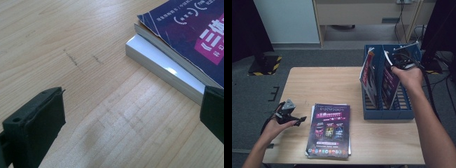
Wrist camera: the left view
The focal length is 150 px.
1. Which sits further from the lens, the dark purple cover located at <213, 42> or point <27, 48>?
point <27, 48>
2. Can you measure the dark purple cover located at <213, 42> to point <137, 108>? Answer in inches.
3.6
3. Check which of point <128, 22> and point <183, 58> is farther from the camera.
point <128, 22>
